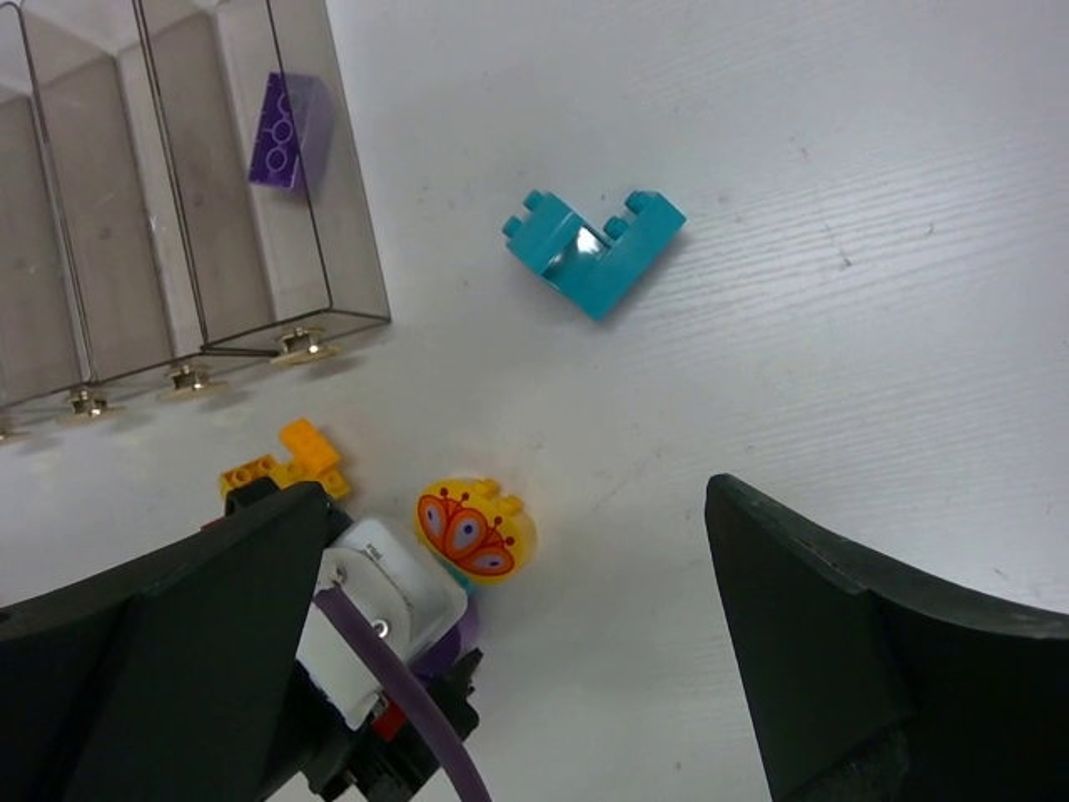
### Does a 9 cm opening suffice to grasp the purple lego @ [294, 129] across its width?
Yes

### What's the depth of the rounded yellow lego @ [476, 527] in this frame, in centimetres? A rough figure will do.
33 cm

### Say how far the purple lego @ [294, 129] is from the rounded yellow lego @ [476, 527]. (Unit: centimetres) A rough figure will do.
24 cm

### Need the purple lego @ [294, 129]'s length. (Unit: centimetres) A rough figure will do.
6 cm

